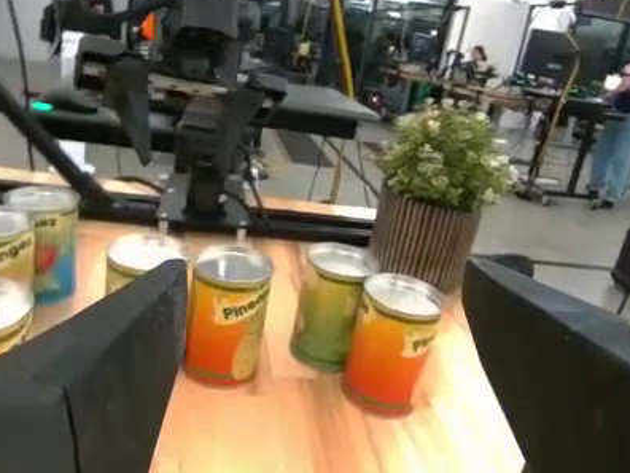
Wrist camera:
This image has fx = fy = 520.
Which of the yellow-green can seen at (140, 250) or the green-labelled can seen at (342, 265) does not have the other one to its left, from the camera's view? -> The yellow-green can
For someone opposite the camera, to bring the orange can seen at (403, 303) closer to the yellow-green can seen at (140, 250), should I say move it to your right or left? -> Right
